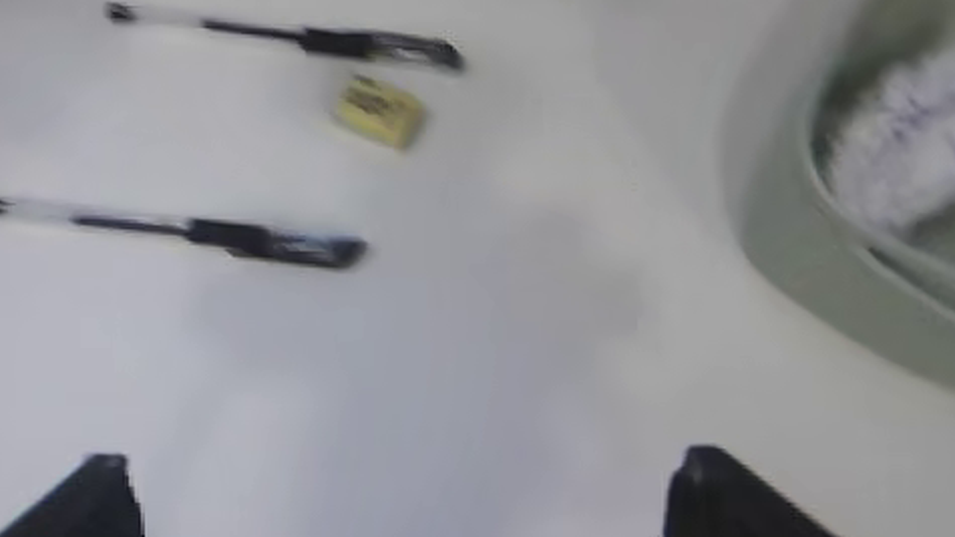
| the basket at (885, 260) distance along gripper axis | 0.178 metres. |
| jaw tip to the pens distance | 0.291 metres. |
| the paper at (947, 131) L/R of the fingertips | Right. |
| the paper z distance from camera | 0.364 metres. |
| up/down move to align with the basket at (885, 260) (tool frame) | 0.051 metres down. |
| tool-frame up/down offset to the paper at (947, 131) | 0.030 metres down. |
